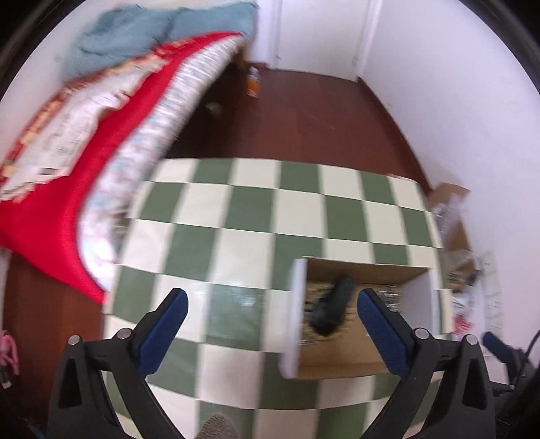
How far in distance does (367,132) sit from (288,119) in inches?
22.13

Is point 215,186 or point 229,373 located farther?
point 215,186

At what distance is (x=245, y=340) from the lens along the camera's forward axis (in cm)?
23.0

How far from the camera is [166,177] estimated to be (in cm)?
34.0

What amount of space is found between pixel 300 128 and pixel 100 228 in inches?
46.27

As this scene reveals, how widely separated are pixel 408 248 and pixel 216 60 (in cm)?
107.5

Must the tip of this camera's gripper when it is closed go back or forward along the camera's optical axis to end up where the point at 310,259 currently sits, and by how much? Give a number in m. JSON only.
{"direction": "forward", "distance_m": 0.081}

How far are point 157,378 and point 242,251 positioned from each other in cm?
22.3

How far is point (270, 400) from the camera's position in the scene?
0.192m

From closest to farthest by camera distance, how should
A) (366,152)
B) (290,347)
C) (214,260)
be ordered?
(290,347) < (214,260) < (366,152)

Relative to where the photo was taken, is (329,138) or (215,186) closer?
(215,186)

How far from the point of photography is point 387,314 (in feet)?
0.265

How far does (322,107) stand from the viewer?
131.2 cm

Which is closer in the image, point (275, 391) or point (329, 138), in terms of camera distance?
point (275, 391)

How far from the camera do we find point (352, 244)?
30.0 centimetres

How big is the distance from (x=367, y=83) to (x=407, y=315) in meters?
2.188

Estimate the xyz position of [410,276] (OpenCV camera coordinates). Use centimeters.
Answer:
(19.4, 6.6, 23.6)

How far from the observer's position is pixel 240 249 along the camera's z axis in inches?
11.27

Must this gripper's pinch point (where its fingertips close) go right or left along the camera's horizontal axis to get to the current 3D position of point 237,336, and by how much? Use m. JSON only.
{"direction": "left", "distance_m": 0.042}

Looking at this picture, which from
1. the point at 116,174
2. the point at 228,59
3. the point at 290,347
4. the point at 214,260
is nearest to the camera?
the point at 290,347

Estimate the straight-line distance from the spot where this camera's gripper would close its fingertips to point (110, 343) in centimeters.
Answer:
10.0

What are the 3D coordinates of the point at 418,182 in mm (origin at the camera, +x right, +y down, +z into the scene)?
(899, -283, 1013)

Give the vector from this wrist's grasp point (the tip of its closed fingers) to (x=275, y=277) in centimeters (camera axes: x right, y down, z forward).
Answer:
(0.6, 3.0, 14.0)

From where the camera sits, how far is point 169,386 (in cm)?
18.7

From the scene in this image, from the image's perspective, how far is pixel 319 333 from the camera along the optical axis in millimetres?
227

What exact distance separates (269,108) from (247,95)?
268mm

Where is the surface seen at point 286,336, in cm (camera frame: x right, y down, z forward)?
(1.9, 13.5, 23.4)
